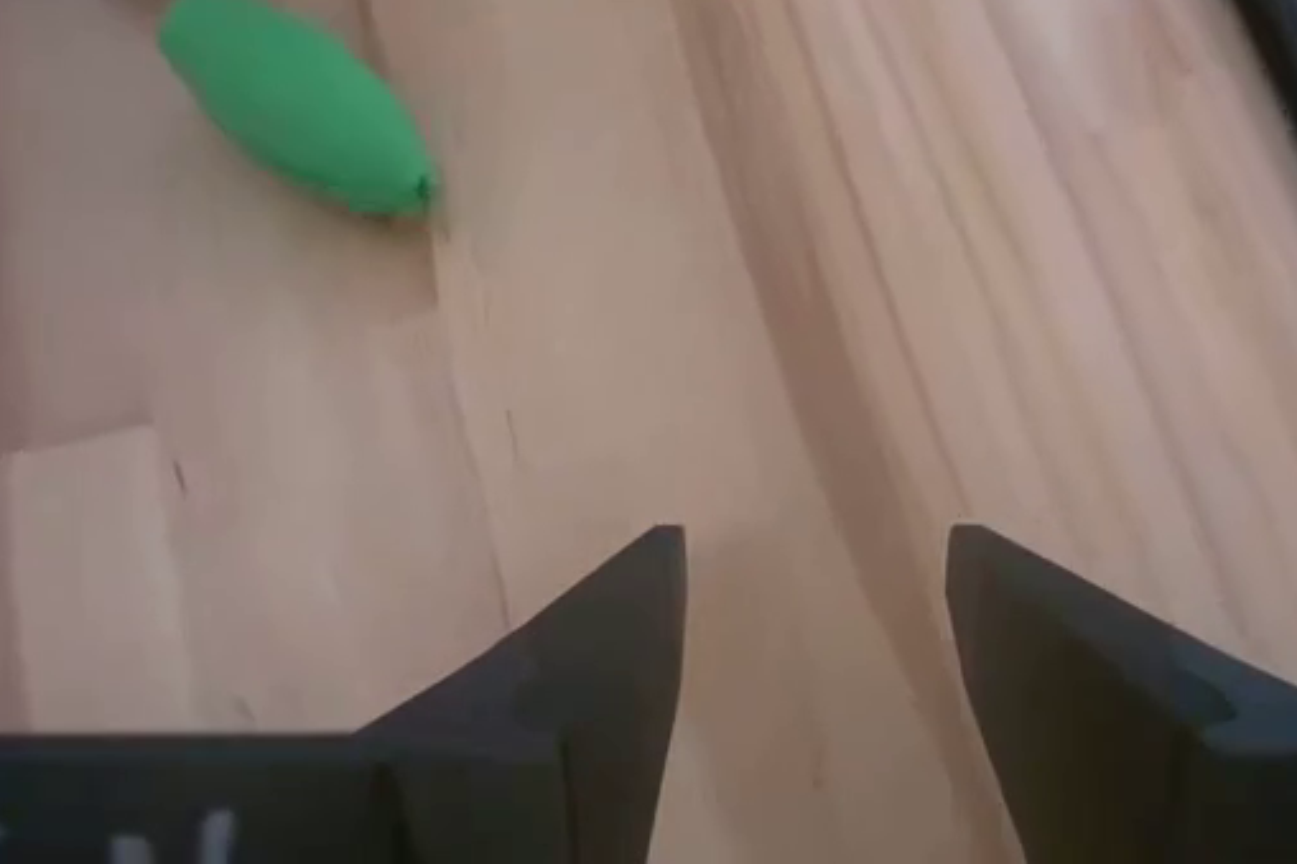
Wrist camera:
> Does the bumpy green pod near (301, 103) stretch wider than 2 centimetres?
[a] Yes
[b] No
a
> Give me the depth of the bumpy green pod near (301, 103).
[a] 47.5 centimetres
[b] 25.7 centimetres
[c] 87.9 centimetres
b
